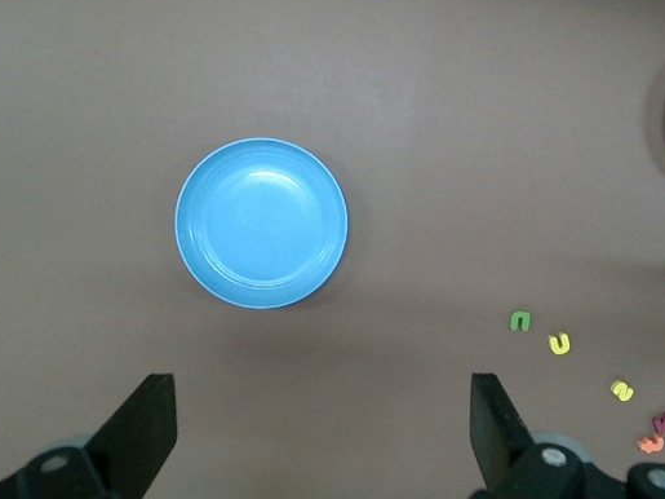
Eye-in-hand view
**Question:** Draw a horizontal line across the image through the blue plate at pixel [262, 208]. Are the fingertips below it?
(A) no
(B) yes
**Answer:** (B) yes

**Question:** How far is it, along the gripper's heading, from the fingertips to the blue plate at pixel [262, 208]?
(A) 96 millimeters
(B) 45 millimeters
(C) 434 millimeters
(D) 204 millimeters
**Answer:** (C) 434 millimeters

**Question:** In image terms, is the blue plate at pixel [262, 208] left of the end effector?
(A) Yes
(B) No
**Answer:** (A) Yes

